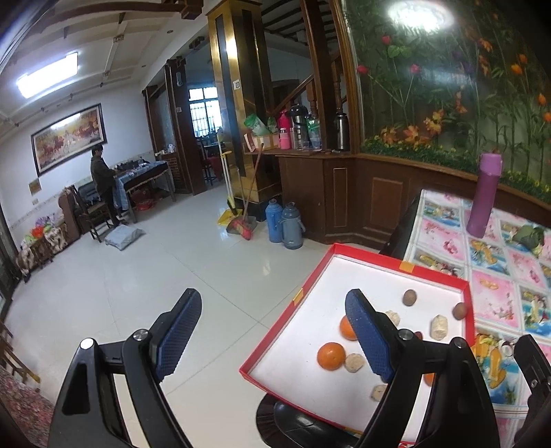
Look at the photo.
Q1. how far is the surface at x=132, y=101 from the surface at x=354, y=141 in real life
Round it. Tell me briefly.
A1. Looks like 4.8m.

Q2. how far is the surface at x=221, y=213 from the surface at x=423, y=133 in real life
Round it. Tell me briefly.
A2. Looks like 2.3m.

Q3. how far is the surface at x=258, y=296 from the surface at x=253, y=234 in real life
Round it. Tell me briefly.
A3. Looks like 0.8m.

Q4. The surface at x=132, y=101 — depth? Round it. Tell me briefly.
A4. Somewhere near 3.3m.

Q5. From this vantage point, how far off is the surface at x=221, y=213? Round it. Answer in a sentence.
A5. It's 2.6m away.

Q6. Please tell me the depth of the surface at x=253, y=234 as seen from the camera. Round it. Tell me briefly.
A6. Close to 2.1m.

